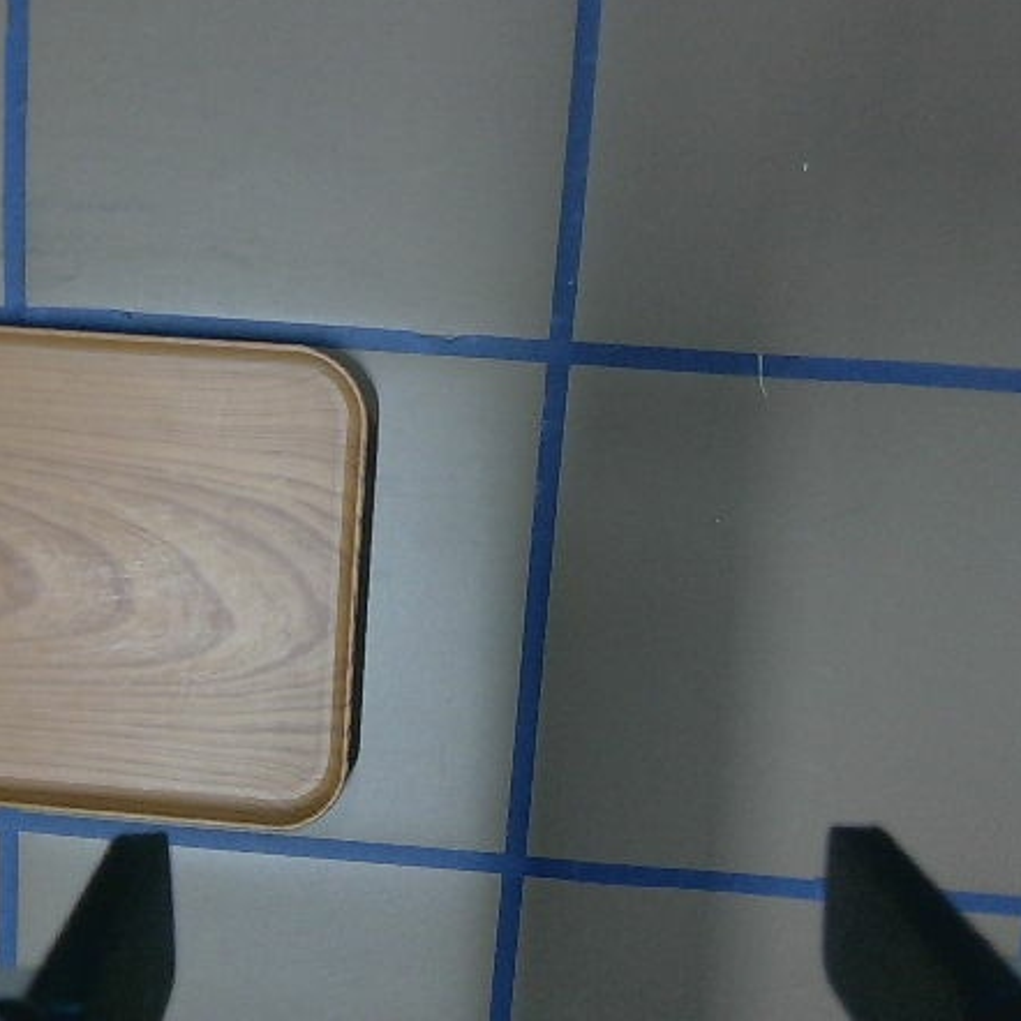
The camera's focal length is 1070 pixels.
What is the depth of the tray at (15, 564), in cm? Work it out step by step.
Real size ≈ 22.5 cm
Edges: (4, 802), (35, 332)
Size in the image = sqrt((35 - 4)^2 + (802 - 332)^2) = 471 px
Depth = focal length * real size / size in the image = 1070 * 22.5 / 471 = 51.1 cm
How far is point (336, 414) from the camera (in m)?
0.476
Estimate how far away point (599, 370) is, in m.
0.470
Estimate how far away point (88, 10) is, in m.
0.460
